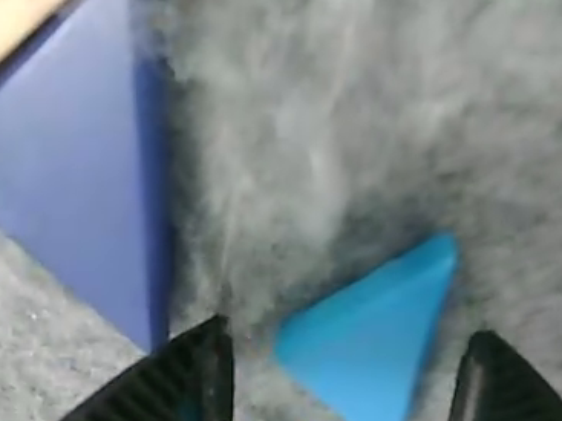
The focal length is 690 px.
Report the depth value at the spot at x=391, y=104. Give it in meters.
Looking through the camera, the spot at x=391, y=104 is about 0.092 meters away.
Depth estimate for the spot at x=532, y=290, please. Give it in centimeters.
The distance between the lens and the spot at x=532, y=290 is 10.7 centimeters.
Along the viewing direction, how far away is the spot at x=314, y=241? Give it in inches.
In camera coordinates, the spot at x=314, y=241 has a depth of 4.2 inches.
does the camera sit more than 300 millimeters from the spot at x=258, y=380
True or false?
false
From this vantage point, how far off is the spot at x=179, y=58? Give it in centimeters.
The distance from the camera to the spot at x=179, y=58 is 9.3 centimeters.
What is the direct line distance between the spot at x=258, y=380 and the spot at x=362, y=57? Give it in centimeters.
The spot at x=258, y=380 and the spot at x=362, y=57 sit about 6.6 centimeters from each other.
